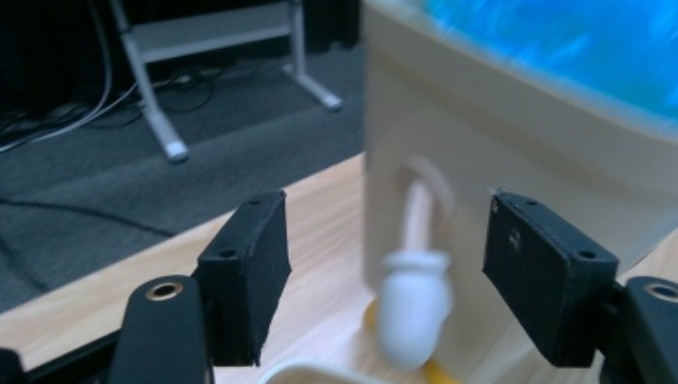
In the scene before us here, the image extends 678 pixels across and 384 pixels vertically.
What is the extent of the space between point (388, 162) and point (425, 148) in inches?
1.32

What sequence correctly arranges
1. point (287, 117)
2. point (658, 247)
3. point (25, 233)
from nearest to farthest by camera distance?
1. point (658, 247)
2. point (25, 233)
3. point (287, 117)

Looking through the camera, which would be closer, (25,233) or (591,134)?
(591,134)

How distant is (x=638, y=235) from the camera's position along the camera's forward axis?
5.05 inches

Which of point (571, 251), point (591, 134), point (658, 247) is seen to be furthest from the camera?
point (658, 247)

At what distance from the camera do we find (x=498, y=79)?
12.4 cm

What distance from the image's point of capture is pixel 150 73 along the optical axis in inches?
74.23

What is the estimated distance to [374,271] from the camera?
29.2cm

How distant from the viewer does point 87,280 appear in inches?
15.48

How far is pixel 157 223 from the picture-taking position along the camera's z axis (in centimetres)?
127.0

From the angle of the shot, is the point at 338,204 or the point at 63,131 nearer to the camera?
the point at 338,204

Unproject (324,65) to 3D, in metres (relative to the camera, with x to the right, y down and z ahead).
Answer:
(-0.083, -0.722, 2.167)

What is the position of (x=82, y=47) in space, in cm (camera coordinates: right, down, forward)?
(-106.7, -60.1, 160.6)

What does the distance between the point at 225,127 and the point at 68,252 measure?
0.768 m

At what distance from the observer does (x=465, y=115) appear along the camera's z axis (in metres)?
0.151

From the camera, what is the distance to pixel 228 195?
1379mm

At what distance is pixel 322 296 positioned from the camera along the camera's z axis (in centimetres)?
38.9

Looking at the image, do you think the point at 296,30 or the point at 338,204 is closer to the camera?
the point at 338,204

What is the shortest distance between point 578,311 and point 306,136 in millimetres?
1623

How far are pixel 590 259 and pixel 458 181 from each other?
4.27 inches

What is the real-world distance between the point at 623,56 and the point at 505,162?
2.95 inches

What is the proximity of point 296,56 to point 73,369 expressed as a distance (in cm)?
201.3

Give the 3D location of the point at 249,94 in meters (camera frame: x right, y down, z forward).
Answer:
(-0.443, -0.482, 1.895)
